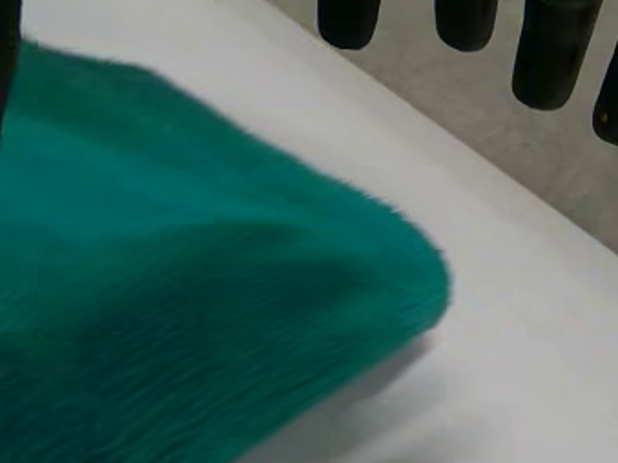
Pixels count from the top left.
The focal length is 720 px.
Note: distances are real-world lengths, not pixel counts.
direct distance the point at (214, 66)–the point at (617, 452)	14.5 inches.
direct distance the point at (179, 13)–the point at (212, 445)	19.2 inches.
direct distance the point at (292, 51)–the point at (400, 141)	6.8 inches.
nearer of the point at (86, 46) and the point at (617, 452)	The point at (617, 452).
the point at (214, 66) vs the point at (292, 51) closest	The point at (214, 66).
the point at (212, 445) vs the point at (400, 141) farther	The point at (400, 141).
